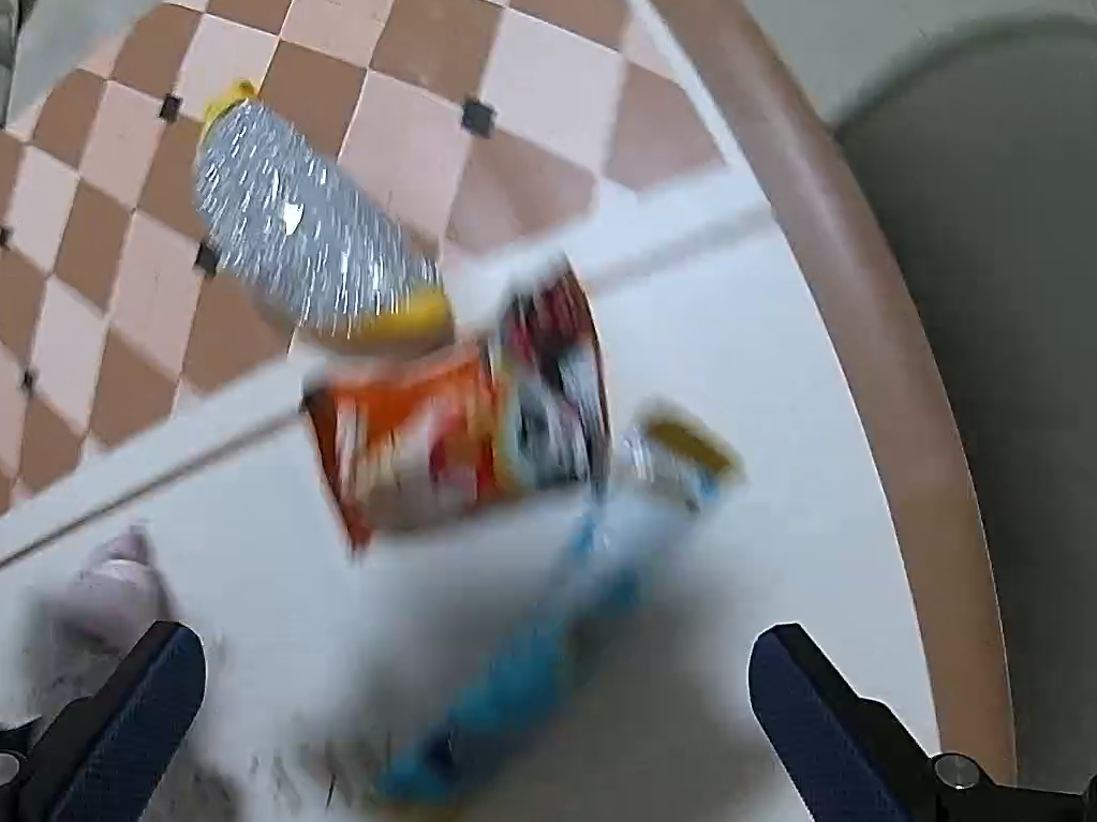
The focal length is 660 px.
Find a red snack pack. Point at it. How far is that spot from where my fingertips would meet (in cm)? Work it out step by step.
Where the fingertips would meet: at (478, 620), depth ≈ 12.9 cm
Red snack pack: at (493, 419), depth ≈ 17.5 cm
Ahead = object depth − fingertip depth = 17.5 − 12.9 = 4.6 cm
Right of the fingertips ≈ 0.4 cm
Down from the fingertips ≈ -4.1 cm
Straight-line distance = √(ahead² + right² + down²) = √(4.6² + 0.4² + (-4.1)²) = 6.2 cm
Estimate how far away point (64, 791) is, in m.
0.06
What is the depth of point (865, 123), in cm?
18.7
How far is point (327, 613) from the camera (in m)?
0.24
